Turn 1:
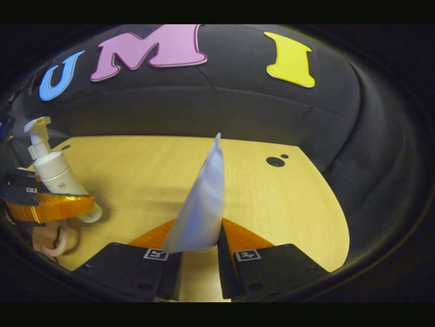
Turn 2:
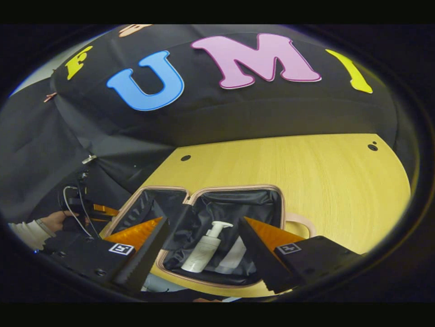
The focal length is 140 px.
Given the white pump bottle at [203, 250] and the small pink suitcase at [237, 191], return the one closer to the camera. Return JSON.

{"result": "white pump bottle"}

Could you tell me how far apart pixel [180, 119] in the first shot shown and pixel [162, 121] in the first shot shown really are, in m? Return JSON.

{"result_m": 0.067}

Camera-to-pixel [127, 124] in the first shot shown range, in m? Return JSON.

{"result_m": 0.439}

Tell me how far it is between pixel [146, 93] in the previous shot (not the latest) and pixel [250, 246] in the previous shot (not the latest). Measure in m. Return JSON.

{"result_m": 0.497}

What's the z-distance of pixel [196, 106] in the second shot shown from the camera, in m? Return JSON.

{"result_m": 0.519}

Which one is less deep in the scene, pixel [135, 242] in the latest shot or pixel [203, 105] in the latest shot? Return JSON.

{"result": "pixel [135, 242] in the latest shot"}

